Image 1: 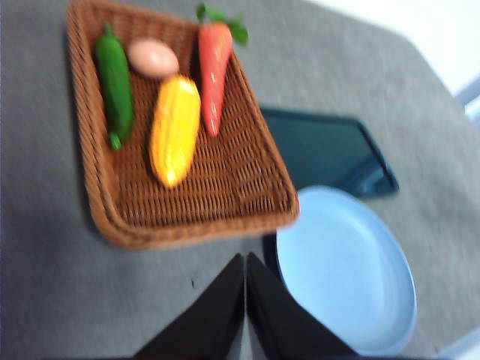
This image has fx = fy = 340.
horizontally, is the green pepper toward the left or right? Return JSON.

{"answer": "left"}

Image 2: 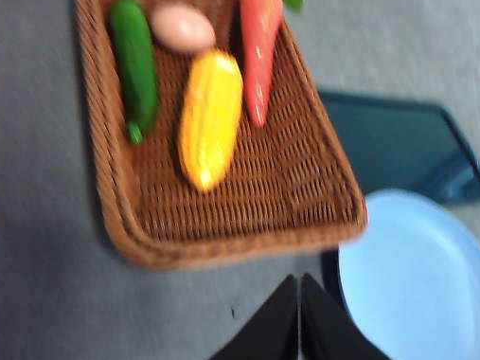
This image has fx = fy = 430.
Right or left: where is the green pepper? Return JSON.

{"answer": "left"}

